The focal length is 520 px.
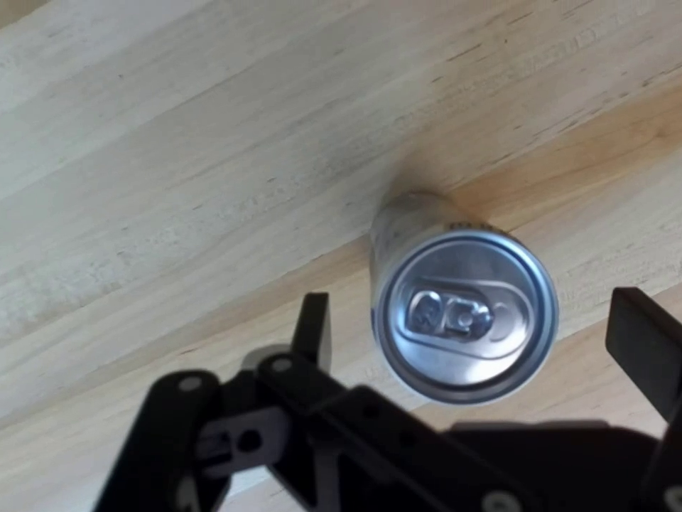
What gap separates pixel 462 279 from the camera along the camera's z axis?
14.6 centimetres

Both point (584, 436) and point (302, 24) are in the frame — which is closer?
point (584, 436)

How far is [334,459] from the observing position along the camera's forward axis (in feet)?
0.318

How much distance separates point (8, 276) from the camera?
28.7 cm

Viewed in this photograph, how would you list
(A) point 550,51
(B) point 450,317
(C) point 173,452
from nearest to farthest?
(C) point 173,452, (B) point 450,317, (A) point 550,51

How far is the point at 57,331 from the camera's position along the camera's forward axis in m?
0.291

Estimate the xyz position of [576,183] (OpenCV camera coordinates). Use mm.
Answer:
(124, -38, 268)

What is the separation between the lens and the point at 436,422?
29.7cm

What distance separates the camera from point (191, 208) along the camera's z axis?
277 mm

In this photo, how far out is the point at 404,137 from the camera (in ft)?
0.874

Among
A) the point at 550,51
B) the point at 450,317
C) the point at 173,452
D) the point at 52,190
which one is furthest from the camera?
the point at 52,190

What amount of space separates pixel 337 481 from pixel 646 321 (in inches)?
3.65

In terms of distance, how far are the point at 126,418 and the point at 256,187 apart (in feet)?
0.494

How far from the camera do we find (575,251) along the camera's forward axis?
0.274m

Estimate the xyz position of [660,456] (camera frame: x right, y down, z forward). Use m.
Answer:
(0.048, 0.030, 0.076)

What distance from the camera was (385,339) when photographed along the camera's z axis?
0.504 ft

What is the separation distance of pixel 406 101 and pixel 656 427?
9.19 inches

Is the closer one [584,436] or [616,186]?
[584,436]

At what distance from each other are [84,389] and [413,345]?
0.224 m

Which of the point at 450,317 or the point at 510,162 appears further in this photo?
the point at 510,162

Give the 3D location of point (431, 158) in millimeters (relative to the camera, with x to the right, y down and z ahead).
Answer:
(47, -50, 268)

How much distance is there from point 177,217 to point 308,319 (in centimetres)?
16.2
